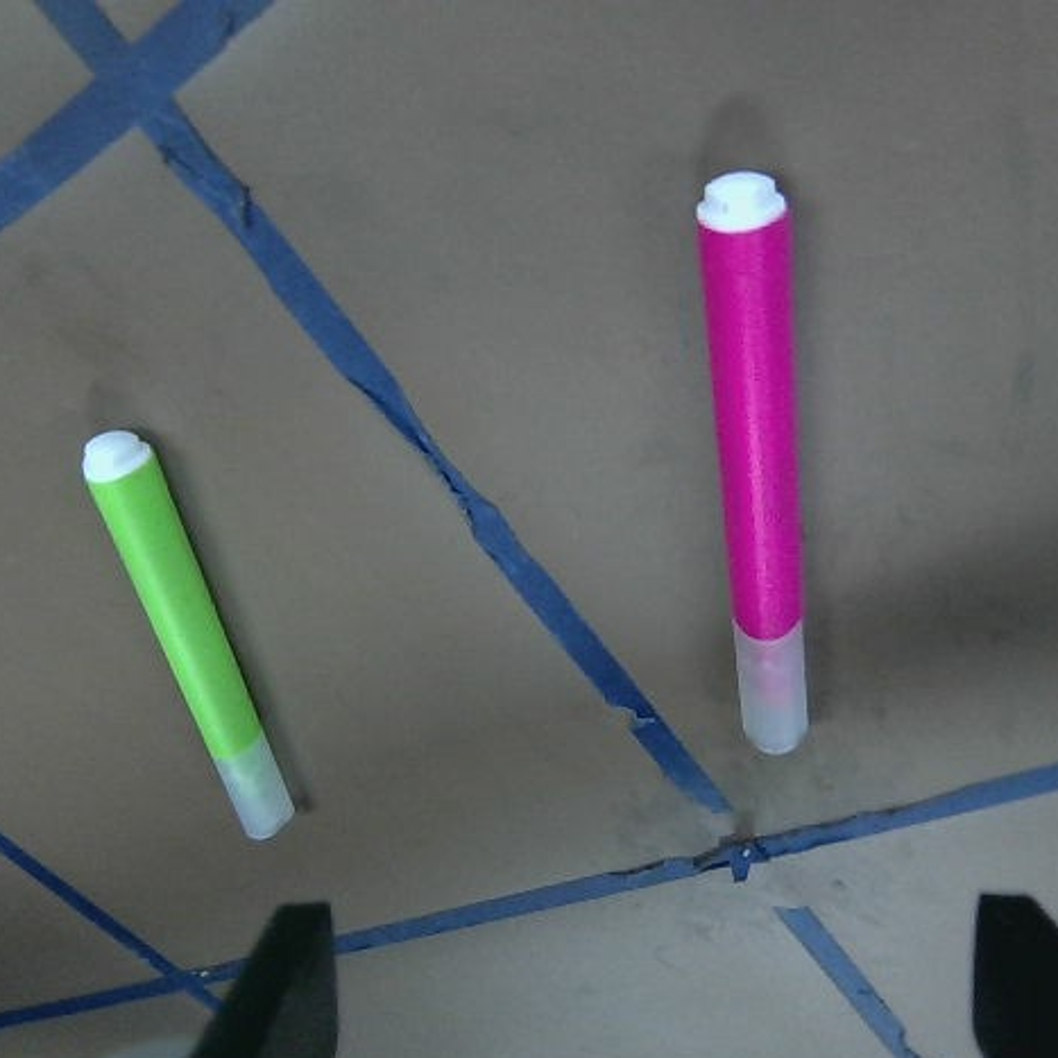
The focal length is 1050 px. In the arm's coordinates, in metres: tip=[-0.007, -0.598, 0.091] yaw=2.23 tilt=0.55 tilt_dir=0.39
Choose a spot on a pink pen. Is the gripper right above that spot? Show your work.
Pink pen: pixel (744, 232)
Spot straight below the gripper: (689, 567)
Error right in the image ≈ 0.006 m
Error up in the image ≈ 0.081 m
Image right, in the arm's axes = (cos(yaw), sin(yaw)) = (cos(2.23), sin(2.23)) = (-0.612, 0.790)
Image up, in the arm's axes = (-sin(yaw), cos(yaw)) = (-0.790, -0.612)
Move = error right × image right + error up × image up = 0.006 × (-0.612, 0.790) + 0.081 × (-0.790, -0.612) = (-0.068, -0.045) m
Target = tip + move = (-0.007, -0.598) + (-0.068, -0.045) = (-0.075, -0.643) m
Distance to move = √((-0.068)² + (-0.045)²) = 0.082 m
Lined up (within 0.02 m)? 0.082 ≥ 0.02, so no
